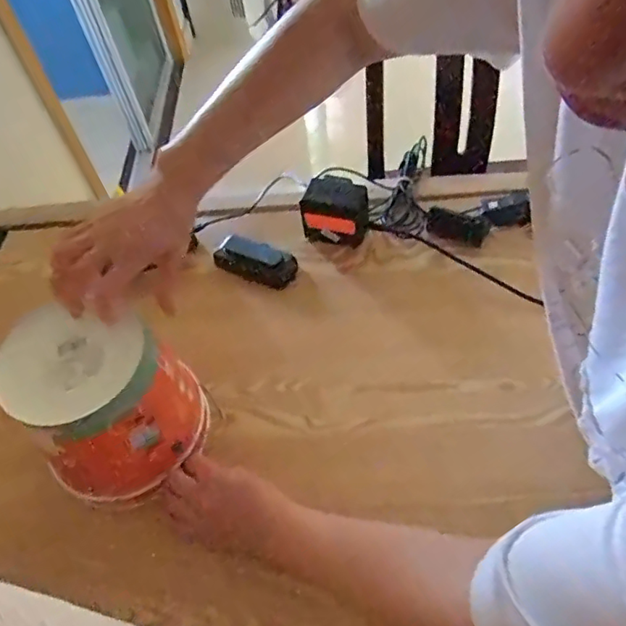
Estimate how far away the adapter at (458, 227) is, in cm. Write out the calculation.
Endpoints: (426, 217), (489, 231)
True size ≈ 8.4 cm
Size in the image = √((489 − 426)² + (231 − 217)²) = 65 px
Focal length ≈ 550 px
Distance from the camera = focal length × true size ÷ size in the image = 550 × 8.4 ÷ 65 = 71.1 cm
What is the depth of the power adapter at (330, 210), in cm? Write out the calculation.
Endpoints: (334, 175), (334, 243)
True size ≈ 8.9 cm
Size in the image = 243 − 175 = 68 px
Distance from the camera = focal length × true size ÷ size in the image = 550 × 8.9 ÷ 68 = 72.0 cm
